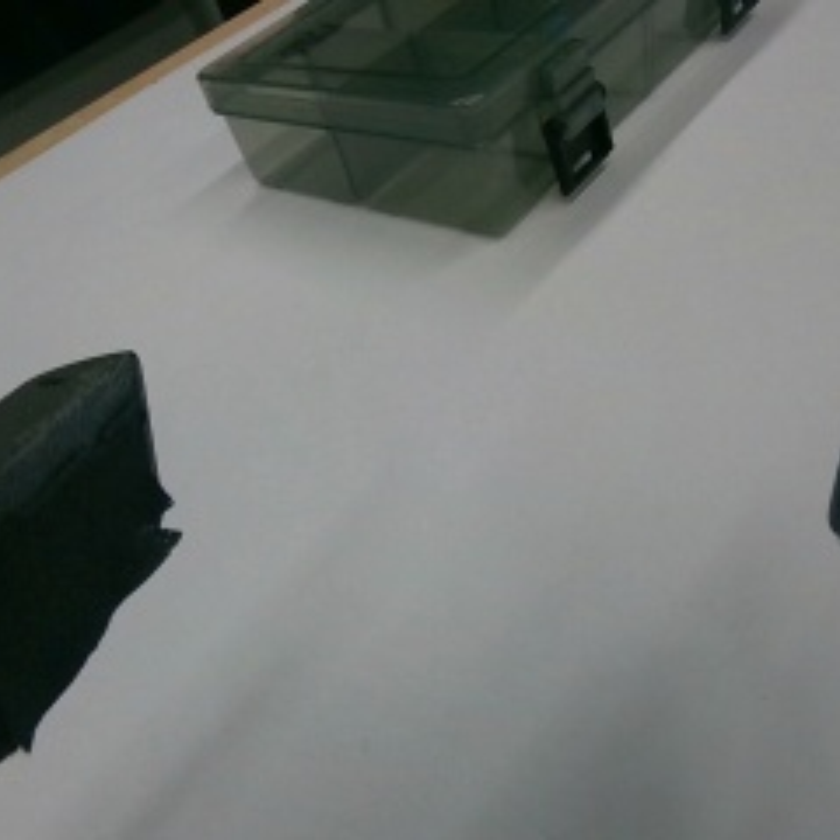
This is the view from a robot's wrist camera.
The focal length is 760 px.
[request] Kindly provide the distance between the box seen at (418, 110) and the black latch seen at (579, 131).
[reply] Estimated: 5.3 centimeters.
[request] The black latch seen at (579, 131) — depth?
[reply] I'd estimate 23.7 centimeters.
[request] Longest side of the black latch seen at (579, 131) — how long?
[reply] It comes to about 3.9 centimeters.
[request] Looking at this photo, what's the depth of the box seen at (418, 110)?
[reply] Depth: 21.8 centimeters.
